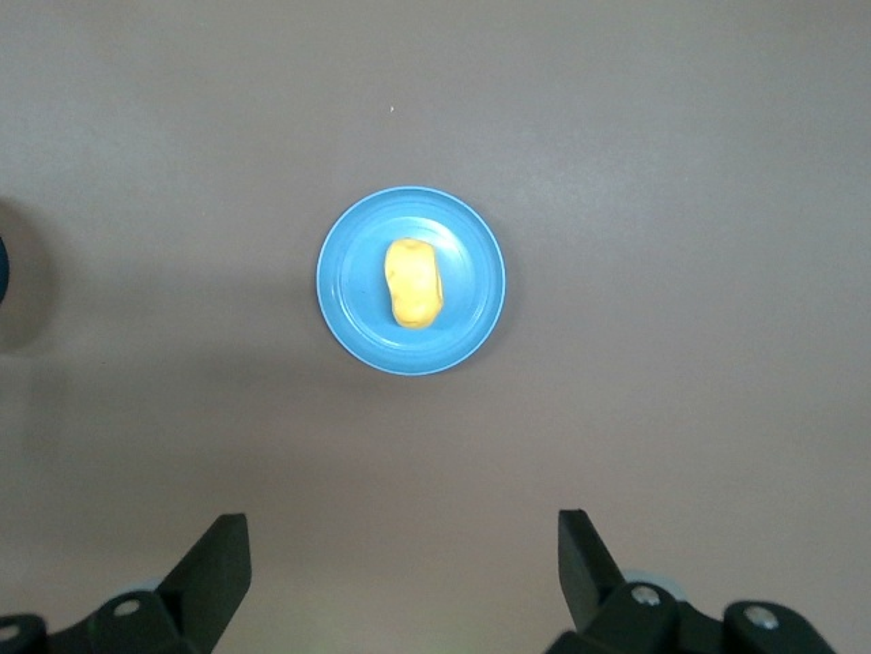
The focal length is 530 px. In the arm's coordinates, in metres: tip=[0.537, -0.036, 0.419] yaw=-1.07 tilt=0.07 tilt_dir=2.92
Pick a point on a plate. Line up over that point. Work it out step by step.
Plate: pixel (403, 211)
Going straight down, the gripper lands at: (442, 321)
Offset right in the image ≈ -0.039 m
Offset up in the image ≈ 0.115 m
Image right, in the arm's axes = (cos(yaw), sin(yaw)) = (cos(-1.07), sin(-1.07)) = (0.480, -0.877)
Image up, in the arm's axes = (-sin(yaw), cos(yaw)) = (0.877, 0.480)
Move = offset right · image right + offset up · image up = -0.039 · (0.480, -0.877) + 0.115 · (0.877, 0.480) = (0.082, 0.089) m
Goal = tip + move = (0.537, -0.036) + (0.082, 0.089) = (0.619, 0.053) m
Length of the move = √(0.082² + 0.089²) = 0.121 m
Lined up already (within 0.02 m)? 0.121 ≥ 0.02, so no
